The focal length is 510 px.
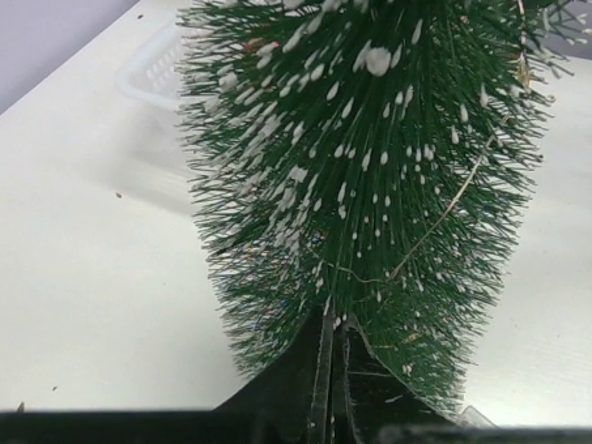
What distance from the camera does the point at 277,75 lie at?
0.387 ft

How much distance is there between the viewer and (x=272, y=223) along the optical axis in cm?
13.9

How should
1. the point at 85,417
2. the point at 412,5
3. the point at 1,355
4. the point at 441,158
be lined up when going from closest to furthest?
the point at 85,417
the point at 412,5
the point at 441,158
the point at 1,355

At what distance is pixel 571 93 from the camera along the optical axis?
0.62 meters

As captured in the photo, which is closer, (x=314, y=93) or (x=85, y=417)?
(x=85, y=417)

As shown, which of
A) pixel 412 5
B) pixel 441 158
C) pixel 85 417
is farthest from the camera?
pixel 441 158

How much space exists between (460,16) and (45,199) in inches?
21.11

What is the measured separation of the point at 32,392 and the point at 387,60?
0.41m

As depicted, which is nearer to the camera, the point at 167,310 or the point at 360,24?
the point at 360,24

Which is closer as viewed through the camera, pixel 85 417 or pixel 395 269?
pixel 85 417

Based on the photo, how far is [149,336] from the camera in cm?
43.1

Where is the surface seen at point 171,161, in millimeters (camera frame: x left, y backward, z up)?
(136, -579, 66)

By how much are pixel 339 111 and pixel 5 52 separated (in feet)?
2.22

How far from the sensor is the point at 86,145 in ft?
1.99

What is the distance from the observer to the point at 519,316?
16.43 inches

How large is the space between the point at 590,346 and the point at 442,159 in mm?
355

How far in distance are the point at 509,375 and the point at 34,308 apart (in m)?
0.41

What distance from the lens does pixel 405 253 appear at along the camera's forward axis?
14.1cm

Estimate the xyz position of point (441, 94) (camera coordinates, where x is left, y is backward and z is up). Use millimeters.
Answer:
(-33, -116, 29)

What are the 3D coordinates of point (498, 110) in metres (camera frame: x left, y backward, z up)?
(-0.049, -0.123, 0.027)

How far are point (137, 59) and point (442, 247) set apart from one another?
18.15 inches

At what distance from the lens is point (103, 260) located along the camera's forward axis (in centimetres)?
49.1

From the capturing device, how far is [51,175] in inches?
22.72
